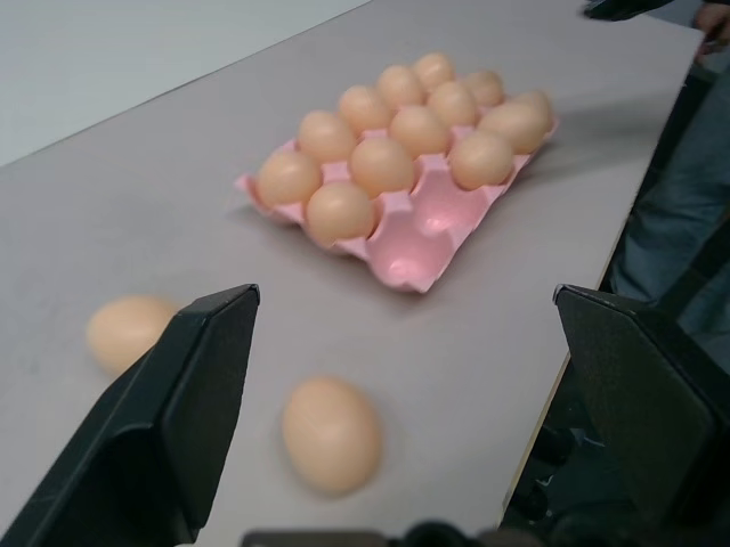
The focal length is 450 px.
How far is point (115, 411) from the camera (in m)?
0.06
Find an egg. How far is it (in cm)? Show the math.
Position in the image: (331, 424)
Edge pixels: (305, 381), (358, 487)
Size in pixels = √((358 − 305)² + (487 − 381)²) = 119 px
Actual size ≈ 4.5 cm
Depth = focal length × actual size / size in pixels = 450 × 4.5 / 119 = 17.0 cm
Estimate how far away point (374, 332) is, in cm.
22.9
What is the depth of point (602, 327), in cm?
8.7
